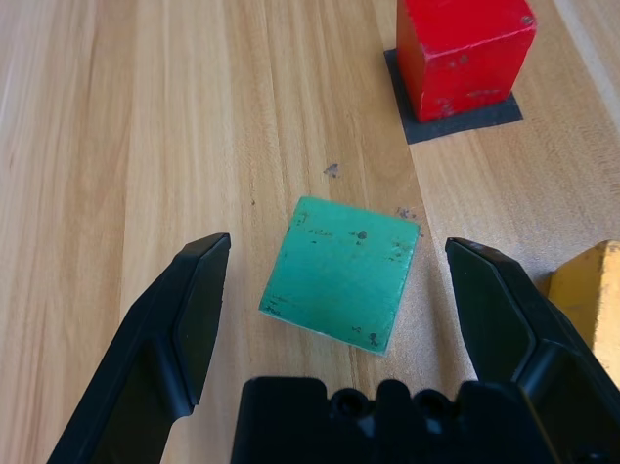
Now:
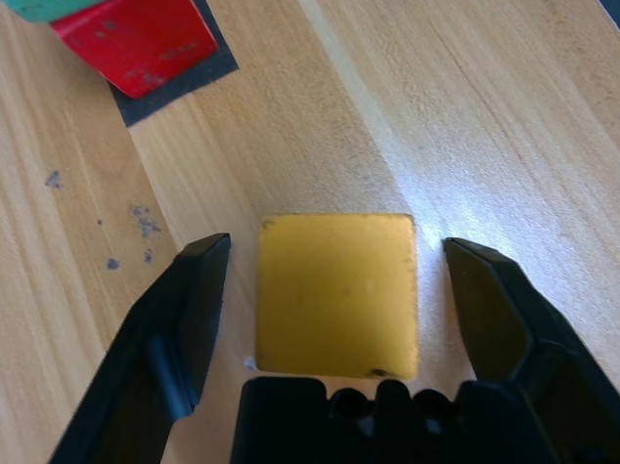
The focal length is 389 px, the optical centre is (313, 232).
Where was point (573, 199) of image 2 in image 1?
out of view
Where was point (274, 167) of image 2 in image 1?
[546, 210]
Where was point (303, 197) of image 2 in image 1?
[573, 243]
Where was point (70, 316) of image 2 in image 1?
hidden
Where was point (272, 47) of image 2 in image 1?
[559, 109]
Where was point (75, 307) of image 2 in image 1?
hidden
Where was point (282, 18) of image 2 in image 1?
[572, 87]
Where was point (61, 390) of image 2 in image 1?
[300, 347]
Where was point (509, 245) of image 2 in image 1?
out of view
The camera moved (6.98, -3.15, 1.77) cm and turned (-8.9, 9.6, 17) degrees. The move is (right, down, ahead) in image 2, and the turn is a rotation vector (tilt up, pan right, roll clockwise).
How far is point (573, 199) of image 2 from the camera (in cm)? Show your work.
Same point in image 1: out of view, so can't triangulate
Depth ≈ 12.4 cm
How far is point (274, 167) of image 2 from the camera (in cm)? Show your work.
Same point in image 1: (546, 210)
Lens distortion: small
Without the rotation = (546, 210) rotated by (8.9, -9.6, -17) degrees = (447, 98)
Parallax in x = 447 - 274 = 173 px
Pixels from centre = 447 - 313 = 134 px
Depth = (focal length · move right - pixels from centre · move ahead) / parallax = (389 · 6.98 - 134 · 1.77) / 173 = (2715.22 - 237.18) / 173 = 2478.04 / 173 = 14.3 cm
